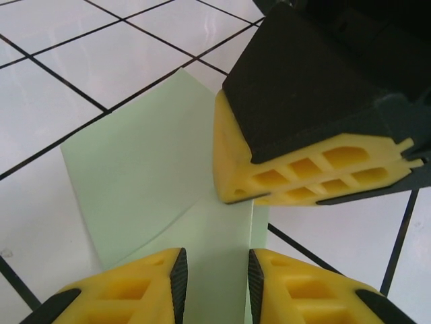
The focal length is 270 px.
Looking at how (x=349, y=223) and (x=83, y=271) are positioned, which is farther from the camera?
(x=349, y=223)

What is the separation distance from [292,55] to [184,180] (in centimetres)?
10.4

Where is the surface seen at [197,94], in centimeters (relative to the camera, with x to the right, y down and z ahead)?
(-1.4, -5.4, 21.0)

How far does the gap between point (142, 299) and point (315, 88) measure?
0.210ft

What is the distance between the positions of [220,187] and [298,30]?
0.06m

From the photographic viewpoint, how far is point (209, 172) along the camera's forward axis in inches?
6.55

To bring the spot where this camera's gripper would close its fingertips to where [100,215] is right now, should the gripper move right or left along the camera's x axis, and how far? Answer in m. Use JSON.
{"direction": "left", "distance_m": 0.063}

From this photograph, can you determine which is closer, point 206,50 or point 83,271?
point 83,271

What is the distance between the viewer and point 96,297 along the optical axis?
0.203 ft

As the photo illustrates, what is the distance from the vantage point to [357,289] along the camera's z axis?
0.208 ft

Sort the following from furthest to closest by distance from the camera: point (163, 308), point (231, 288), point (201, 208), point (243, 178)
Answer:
point (201, 208) > point (231, 288) > point (243, 178) > point (163, 308)

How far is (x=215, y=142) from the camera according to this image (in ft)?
0.32

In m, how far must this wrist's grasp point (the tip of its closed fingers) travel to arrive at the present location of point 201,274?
0.04

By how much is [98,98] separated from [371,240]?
0.20 meters

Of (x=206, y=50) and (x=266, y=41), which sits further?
(x=206, y=50)

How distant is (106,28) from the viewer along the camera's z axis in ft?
0.86

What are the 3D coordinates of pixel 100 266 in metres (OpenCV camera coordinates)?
(-0.055, 0.050, 0.128)

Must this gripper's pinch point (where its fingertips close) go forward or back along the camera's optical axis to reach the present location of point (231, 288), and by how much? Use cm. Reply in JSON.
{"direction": "forward", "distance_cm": 3.1}

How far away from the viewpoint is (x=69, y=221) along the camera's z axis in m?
0.14

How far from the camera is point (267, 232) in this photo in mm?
147

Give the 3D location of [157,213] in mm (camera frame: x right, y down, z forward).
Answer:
(-31, 27, 146)

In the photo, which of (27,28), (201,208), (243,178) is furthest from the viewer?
(27,28)

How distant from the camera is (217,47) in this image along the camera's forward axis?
0.852 ft

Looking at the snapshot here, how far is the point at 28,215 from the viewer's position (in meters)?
0.14

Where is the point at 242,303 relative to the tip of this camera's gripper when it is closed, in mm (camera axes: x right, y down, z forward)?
(11, 29, 26)

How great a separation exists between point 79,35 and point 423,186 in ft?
0.94

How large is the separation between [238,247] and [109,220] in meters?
0.07
